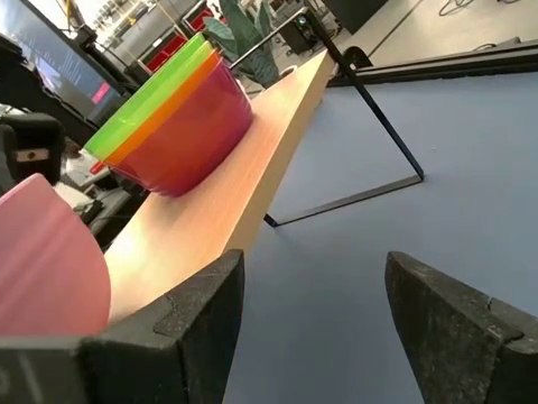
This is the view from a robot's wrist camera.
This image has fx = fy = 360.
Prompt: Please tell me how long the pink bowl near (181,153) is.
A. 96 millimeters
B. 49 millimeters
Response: A. 96 millimeters

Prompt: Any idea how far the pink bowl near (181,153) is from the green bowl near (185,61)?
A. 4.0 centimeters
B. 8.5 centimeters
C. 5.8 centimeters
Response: C. 5.8 centimeters

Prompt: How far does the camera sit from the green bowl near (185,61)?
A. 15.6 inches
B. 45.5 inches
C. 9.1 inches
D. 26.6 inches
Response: C. 9.1 inches

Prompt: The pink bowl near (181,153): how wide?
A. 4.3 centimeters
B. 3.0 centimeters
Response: A. 4.3 centimeters

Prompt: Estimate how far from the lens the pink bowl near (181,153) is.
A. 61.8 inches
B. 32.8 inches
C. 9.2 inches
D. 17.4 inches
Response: C. 9.2 inches

